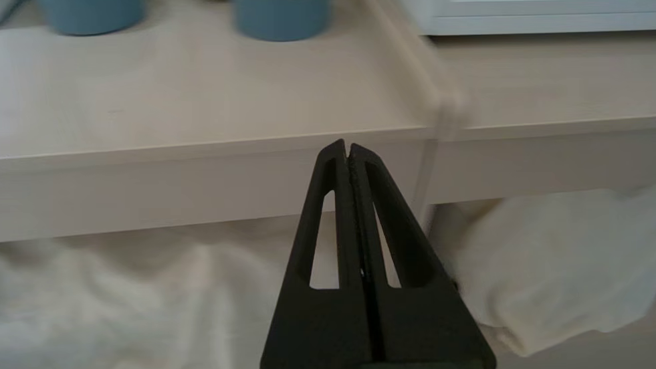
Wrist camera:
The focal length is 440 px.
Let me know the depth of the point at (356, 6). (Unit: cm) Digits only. 55.2
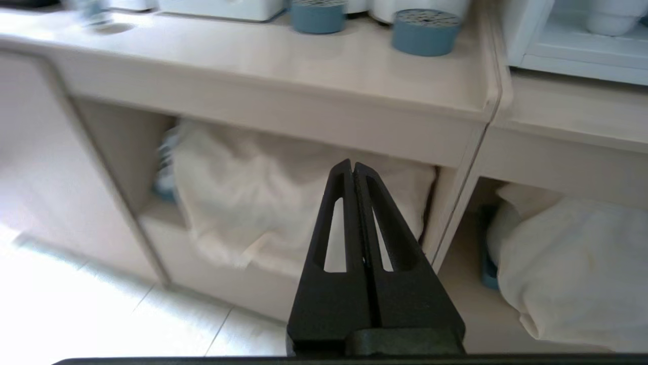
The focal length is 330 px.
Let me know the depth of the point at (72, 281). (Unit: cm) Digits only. 119.3
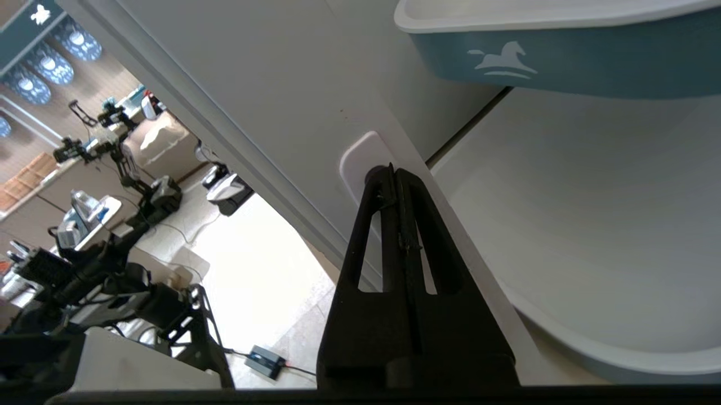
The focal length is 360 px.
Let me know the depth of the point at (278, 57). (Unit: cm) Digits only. 13.1
